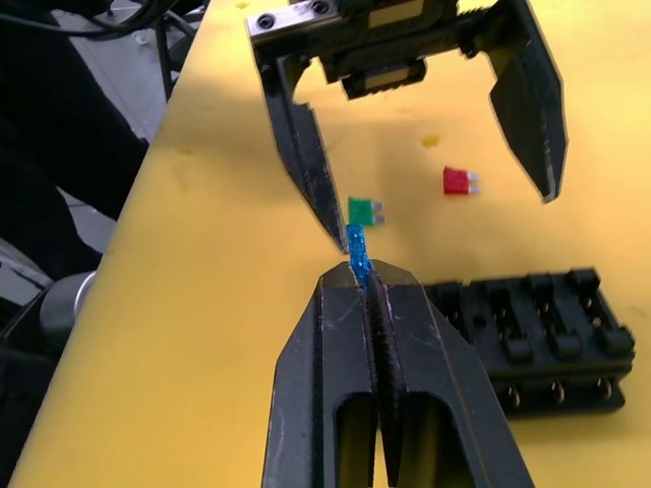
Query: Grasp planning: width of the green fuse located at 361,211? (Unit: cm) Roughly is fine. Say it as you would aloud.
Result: Two centimetres.
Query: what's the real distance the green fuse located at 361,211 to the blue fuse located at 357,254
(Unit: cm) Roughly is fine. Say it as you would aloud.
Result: Twelve centimetres.
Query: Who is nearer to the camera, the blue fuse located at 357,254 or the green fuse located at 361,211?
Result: The blue fuse.
